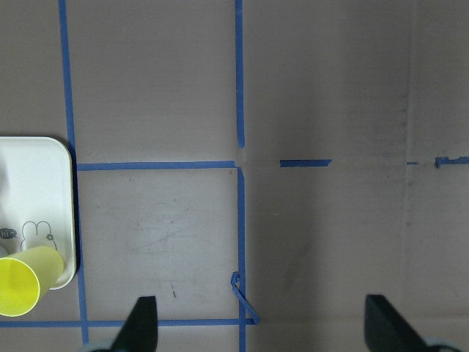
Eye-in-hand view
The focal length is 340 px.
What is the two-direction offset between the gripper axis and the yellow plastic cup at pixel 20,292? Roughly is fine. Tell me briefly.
Shift 307 mm to the left and 131 mm down.
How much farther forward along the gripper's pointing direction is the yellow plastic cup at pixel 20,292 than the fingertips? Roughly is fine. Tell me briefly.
Approx. 288 mm.
